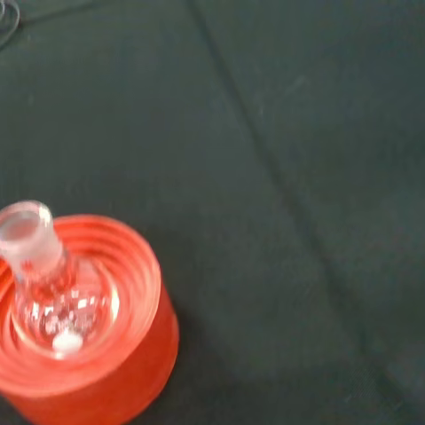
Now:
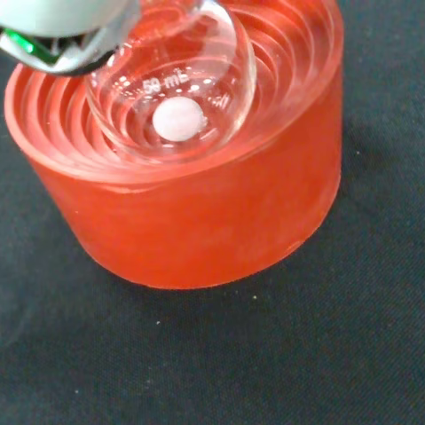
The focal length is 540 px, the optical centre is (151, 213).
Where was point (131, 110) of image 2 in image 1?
[41, 330]
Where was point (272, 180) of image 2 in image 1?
[122, 381]
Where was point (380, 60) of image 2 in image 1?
[209, 257]
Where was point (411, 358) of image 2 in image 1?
out of view
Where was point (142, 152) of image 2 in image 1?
[48, 356]
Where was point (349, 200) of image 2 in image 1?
[181, 368]
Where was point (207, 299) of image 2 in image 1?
out of view
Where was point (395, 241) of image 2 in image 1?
[204, 399]
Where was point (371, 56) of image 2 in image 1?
[204, 253]
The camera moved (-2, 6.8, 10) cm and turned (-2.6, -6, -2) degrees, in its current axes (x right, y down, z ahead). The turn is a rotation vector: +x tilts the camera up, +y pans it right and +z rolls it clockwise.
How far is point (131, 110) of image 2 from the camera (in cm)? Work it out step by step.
Match in image 1: (41, 330)
Lens distortion: small
With the camera's turn undone = (41, 330) rotated by (2.6, 6, 2) degrees = (96, 300)
Parallax in y = 300 - 110 = 190 px
Pixels from centre = 300 - 213 = 87 px
Depth = (focal length * move down - pixels from centre * move ahead) / parallax = (540 * 6.8 - 87 * 10) / 190 = (3672 - 870) / 190 = 2802 / 190 = 14.7 cm
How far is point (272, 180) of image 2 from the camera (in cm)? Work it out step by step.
Match in image 1: (122, 381)
Lens distortion: small
With the camera's turn undone = (122, 381) rotated by (2.6, 6, 2) degrees = (173, 354)
Parallax in y = 354 - 180 = 174 px
Pixels from centre = 354 - 213 = 141 px
Depth = (focal length * move down - pixels from centre * move ahead) / parallax = (540 * 6.8 - 141 * 10) / 174 = (3672 - 1410) / 174 = 2262 / 174 = 13.0 cm
